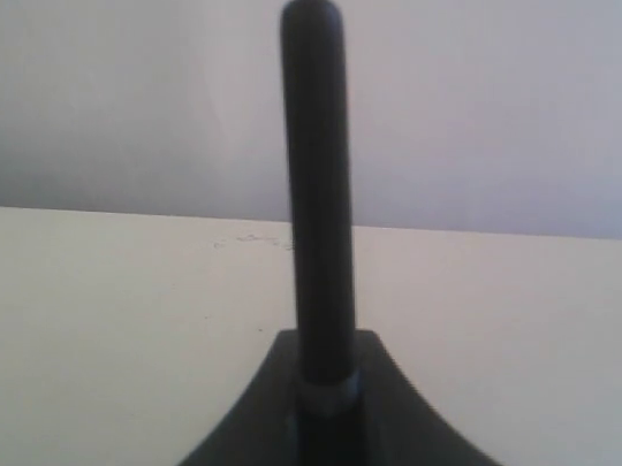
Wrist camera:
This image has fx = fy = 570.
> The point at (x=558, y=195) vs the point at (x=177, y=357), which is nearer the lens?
point at (x=177, y=357)
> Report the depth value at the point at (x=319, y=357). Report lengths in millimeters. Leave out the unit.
90
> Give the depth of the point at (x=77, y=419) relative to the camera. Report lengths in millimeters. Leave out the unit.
400
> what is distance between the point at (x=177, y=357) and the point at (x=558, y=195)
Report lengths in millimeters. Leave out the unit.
367
